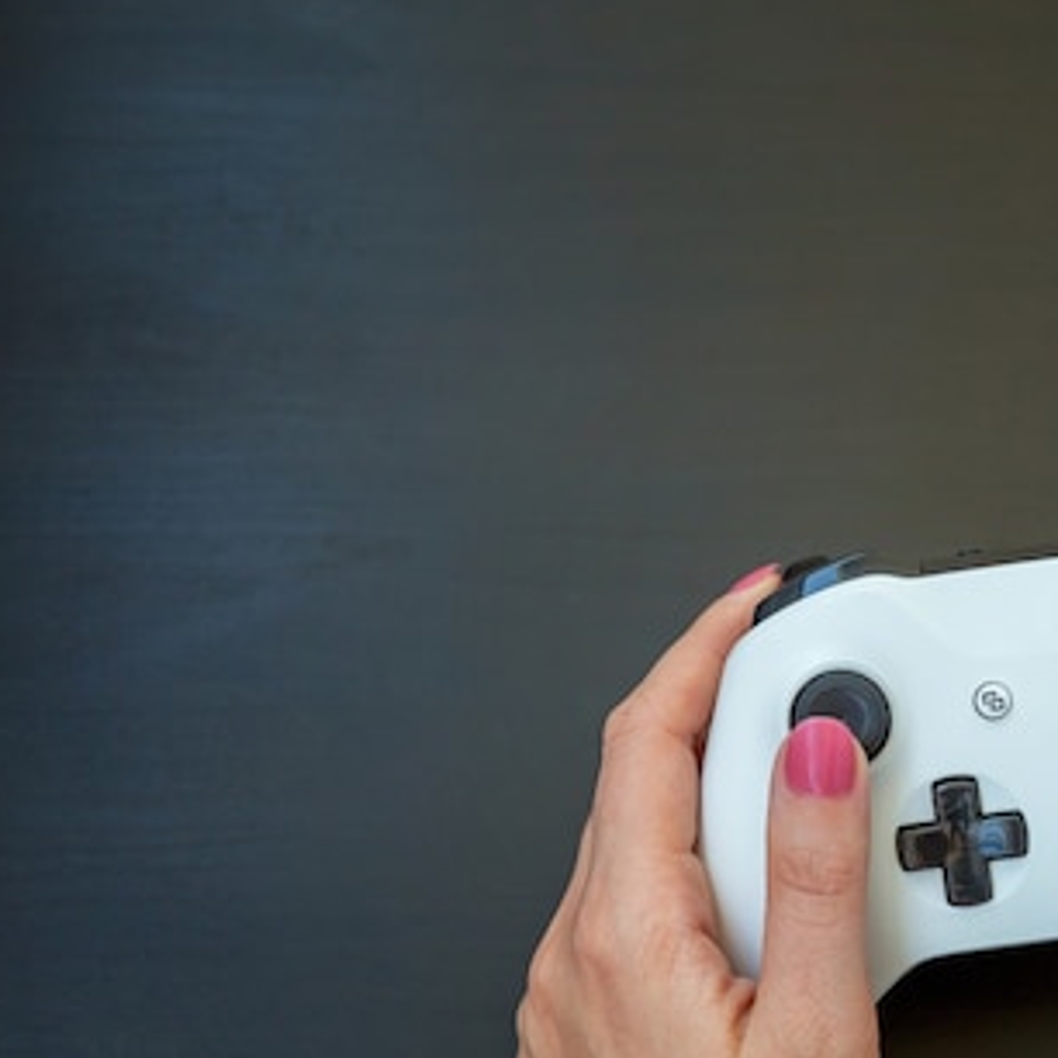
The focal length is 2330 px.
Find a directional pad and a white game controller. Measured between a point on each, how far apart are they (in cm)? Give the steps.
Directional pad: pixel (962, 841), depth ~ 48.1 cm
White game controller: pixel (1056, 734), depth ~ 48.5 cm
Offset across the image ~ 2.9 cm
Depth offset = 48.5 - 48.1 = 0.4 cm
Total distance = sqrt(offset across the image**2 + depth offset**2) = sqrt(2.9**2 + 0.4**2) = 2.9 cm
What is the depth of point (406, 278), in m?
0.563
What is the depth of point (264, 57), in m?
0.575
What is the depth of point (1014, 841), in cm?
48.2
